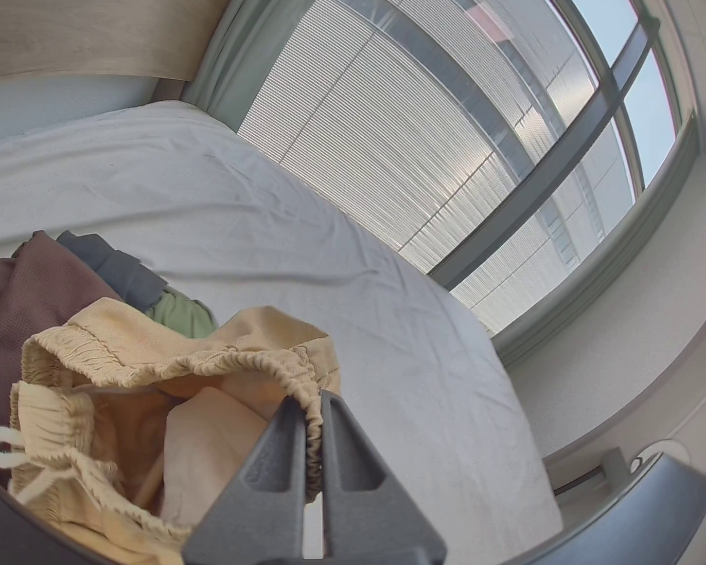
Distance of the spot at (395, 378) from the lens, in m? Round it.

about 0.51 meters

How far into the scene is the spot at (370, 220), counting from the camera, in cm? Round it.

about 127 centimeters

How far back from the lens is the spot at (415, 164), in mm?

about 1126 millimeters

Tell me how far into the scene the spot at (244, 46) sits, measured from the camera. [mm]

about 610 millimeters

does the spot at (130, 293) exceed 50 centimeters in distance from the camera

no

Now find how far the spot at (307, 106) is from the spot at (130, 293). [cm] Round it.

about 104 centimeters

